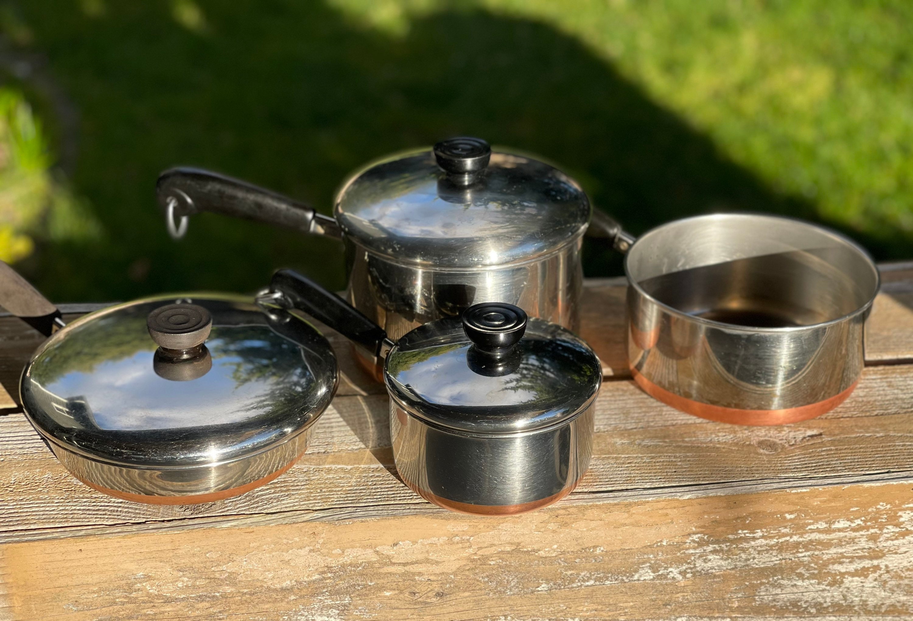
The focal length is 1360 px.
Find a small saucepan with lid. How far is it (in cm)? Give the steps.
Pixel: (475, 398)
Opposite edges: (272, 284), (587, 464)
Apparent span = sqrt((587 - 272)**2 + (464 - 284)**2) = 363 px
Actual span ~ 23.9 cm
Distance = focal length * actual span / apparent span = 1360 * 23.9 / 363 = 89.5 cm
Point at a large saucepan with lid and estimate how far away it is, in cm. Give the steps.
Pixel: (432, 229)
Opposite edges: (158, 196), (622, 244)
Apparent span = sqrt((622 - 158)**2 + (244 - 196)**2) = 466 px
Actual span ~ 34.0 cm
Distance = focal length * actual span / apparent span = 1360 * 34.0 / 466 = 99.2 cm
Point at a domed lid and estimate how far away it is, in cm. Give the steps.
Pixel: (179, 382)
Opposite edges: (23, 393), (335, 371)
Apparent span = sqrt((335 - 23)**2 + (393 - 371)**2) = 313 px
Actual span ~ 21.4 cm
Distance = focal length * actual span / apparent span = 1360 * 21.4 / 313 = 93.0 cm
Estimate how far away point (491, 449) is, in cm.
87.4
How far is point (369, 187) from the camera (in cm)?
101.4
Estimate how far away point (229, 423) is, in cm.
90.3
